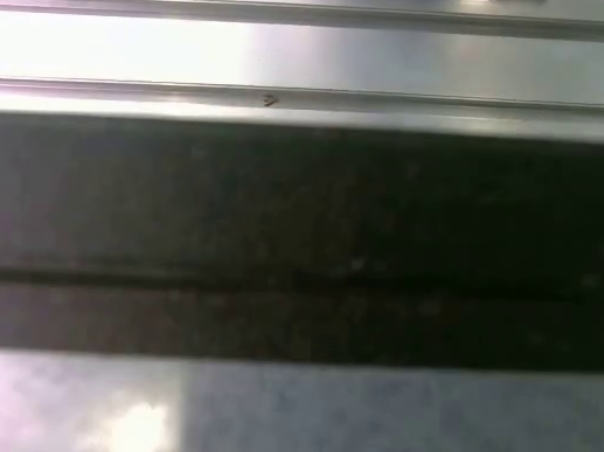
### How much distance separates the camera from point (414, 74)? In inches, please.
8.2 in.

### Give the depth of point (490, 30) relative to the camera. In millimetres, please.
212 mm.

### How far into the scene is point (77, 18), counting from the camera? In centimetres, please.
21.1 cm.

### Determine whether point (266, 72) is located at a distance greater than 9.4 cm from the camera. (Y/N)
Y.

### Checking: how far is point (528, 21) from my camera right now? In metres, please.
0.212 m.

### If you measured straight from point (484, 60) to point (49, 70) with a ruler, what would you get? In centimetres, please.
19.6 cm.

